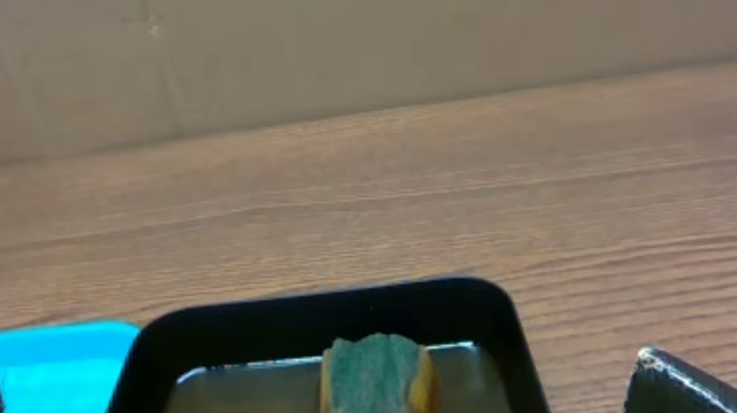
Projected onto the approach axis, the distance from the fingertips to the sponge at column 373, row 395 comes to 5.6 inches.
To grasp the sponge at column 373, row 395, the jaws have to slide right.
The up/down move of the end effector in its own frame that lines it up with the sponge at column 373, row 395 is 5.8 inches down.
